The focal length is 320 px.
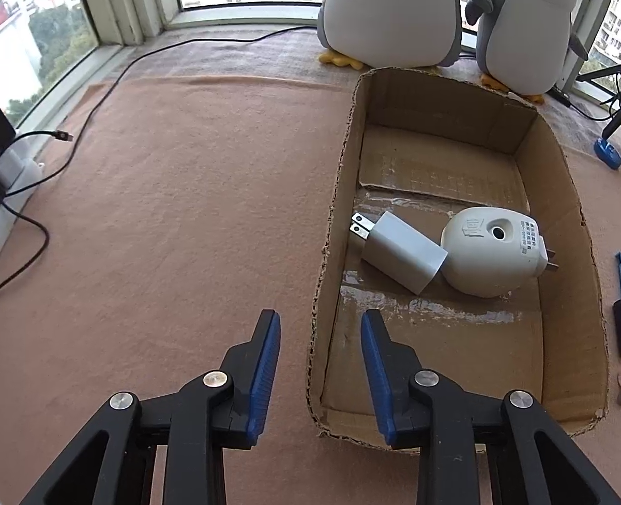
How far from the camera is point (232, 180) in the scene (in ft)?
0.821

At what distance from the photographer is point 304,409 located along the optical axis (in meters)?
0.172

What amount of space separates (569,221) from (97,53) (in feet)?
2.149

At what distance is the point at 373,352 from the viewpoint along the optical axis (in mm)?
96

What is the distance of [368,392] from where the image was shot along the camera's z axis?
17.0 centimetres

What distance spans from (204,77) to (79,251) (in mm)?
243

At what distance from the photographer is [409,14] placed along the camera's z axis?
10.22 inches

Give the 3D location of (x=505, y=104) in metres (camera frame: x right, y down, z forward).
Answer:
(0.169, -0.126, 0.216)

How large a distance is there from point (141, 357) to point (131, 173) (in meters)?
0.171

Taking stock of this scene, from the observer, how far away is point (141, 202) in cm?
24.2

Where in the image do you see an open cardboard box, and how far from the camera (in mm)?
(566, 183), 175 mm

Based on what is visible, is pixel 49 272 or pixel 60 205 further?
pixel 60 205

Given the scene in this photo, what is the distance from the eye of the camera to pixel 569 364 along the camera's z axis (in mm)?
143

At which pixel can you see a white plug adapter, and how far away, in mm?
(399,252), 176 mm

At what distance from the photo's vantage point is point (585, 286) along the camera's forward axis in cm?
14.5

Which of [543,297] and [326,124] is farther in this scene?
[326,124]

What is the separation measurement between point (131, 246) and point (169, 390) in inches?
4.56

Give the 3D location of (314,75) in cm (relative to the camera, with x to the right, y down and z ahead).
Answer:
(0.3, -20.2, 32.5)

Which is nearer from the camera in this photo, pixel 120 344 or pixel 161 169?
pixel 120 344
